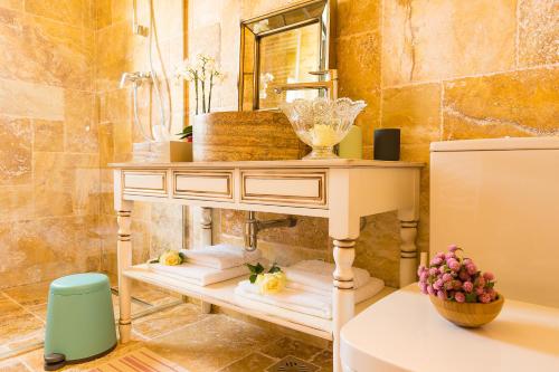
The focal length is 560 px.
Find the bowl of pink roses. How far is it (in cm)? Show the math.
Pixel: (460, 289)
Edge pixels: (429, 263), (494, 317)
Size in pixels = √((494 − 429)² + (317 − 263)²) = 85 px
Real size ≈ 16.5 cm
Distance from the camera = focal length × real size / size in pixels = 560 × 16.5 / 85 = 108.7 cm
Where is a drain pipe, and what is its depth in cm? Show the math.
Pixel: (262, 226)
Edge pixels: (245, 235), (293, 217)
Size in pixels = √((293 − 245)² + (235 − 217)²) = 51 px
Real size ≈ 15.9 cm
Distance from the camera = focal length × real size / size in pixels = 560 × 15.9 / 51 = 174.6 cm
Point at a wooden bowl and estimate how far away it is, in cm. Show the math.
Pixel: (467, 312)
Edge pixels: (435, 307), (500, 312)
Size in pixels = √((500 − 435)² + (312 − 307)²) = 65 px
Real size ≈ 12.4 cm
Distance from the camera = focal length × real size / size in pixels = 560 × 12.4 / 65 = 106.8 cm
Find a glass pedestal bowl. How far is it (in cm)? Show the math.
Pixel: (322, 123)
Edge pixels: (293, 126), (366, 105)
Size in pixels = √((366 − 293)² + (126 − 105)²) = 76 px
Real size ≈ 18.9 cm
Distance from the camera = focal length × real size / size in pixels = 560 × 18.9 / 76 = 139.3 cm
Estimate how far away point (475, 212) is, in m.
1.32
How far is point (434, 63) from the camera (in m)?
1.51
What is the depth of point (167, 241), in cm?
235.2
